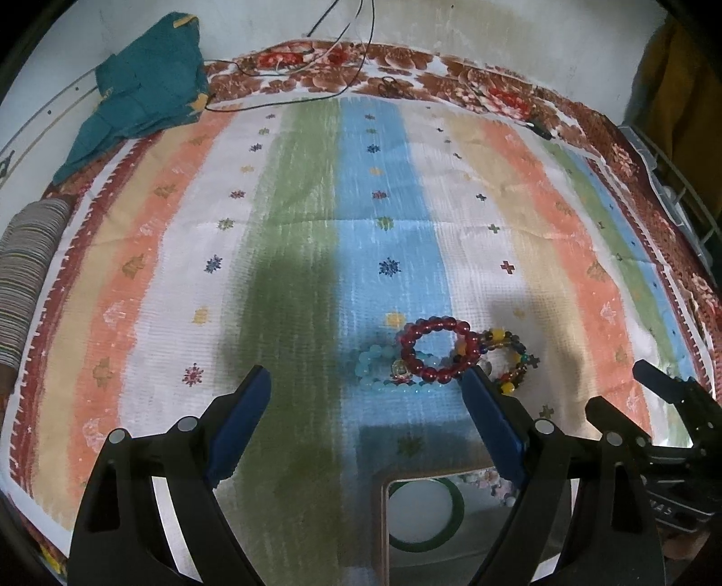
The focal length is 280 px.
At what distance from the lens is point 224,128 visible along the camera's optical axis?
40.6 cm

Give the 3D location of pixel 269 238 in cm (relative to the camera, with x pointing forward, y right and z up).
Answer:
(28.8, -10.6, 6.5)

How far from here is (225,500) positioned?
6.08 inches

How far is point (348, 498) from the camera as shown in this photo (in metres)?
0.173

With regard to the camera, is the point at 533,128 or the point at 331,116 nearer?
the point at 331,116

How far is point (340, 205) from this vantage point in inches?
12.75

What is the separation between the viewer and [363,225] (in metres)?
0.310

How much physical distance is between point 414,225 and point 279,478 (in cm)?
29.3

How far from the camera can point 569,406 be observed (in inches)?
8.59

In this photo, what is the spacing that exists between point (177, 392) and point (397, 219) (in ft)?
0.978

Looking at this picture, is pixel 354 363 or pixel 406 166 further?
pixel 406 166

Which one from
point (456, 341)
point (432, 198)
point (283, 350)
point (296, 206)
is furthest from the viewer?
point (432, 198)

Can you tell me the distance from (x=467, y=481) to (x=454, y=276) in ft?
0.668

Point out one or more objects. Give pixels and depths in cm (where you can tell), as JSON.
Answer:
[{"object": "green bangle", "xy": [456, 501]}, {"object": "floral blanket", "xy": [406, 68], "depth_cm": 58.7}, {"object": "striped cloth", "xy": [316, 226], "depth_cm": 30.3}, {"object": "pale bead bracelet", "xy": [488, 480]}, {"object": "clear box", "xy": [424, 510]}, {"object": "striped roll", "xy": [27, 280]}]

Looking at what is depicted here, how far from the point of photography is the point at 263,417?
19.6 centimetres

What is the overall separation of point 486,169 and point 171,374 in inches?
20.46

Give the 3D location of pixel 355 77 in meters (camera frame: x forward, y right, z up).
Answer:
(0.551, -0.026, 0.569)

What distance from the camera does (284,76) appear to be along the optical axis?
0.527 m
